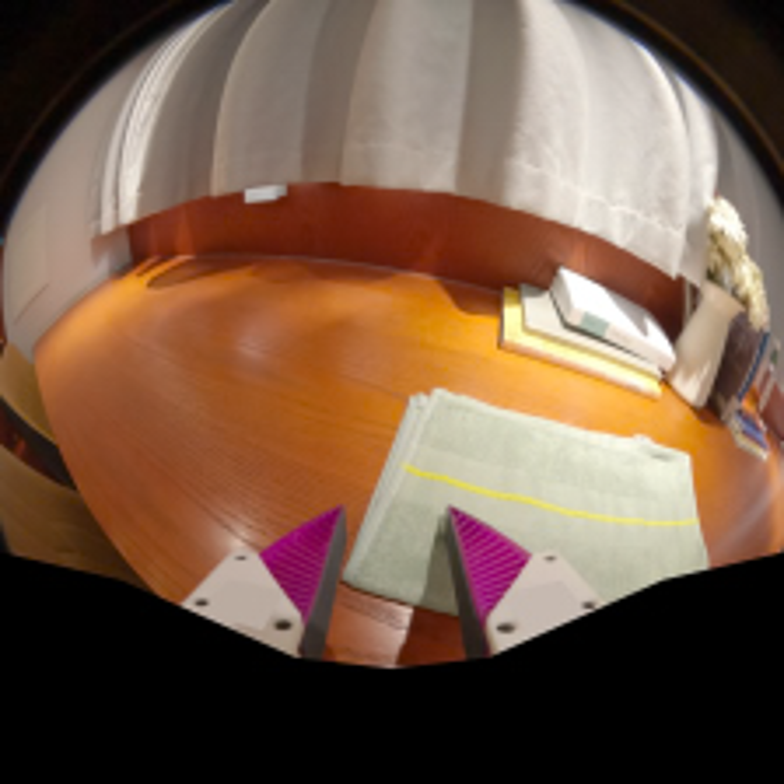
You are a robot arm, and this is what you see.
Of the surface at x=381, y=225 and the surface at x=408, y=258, the surface at x=381, y=225 is higher.
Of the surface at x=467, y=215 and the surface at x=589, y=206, the surface at x=467, y=215 is lower.
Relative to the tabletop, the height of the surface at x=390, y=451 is 0 centimetres.
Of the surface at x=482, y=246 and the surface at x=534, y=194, the surface at x=534, y=194 is higher.
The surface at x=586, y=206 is 21 centimetres above the tabletop.
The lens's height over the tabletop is 20 centimetres.
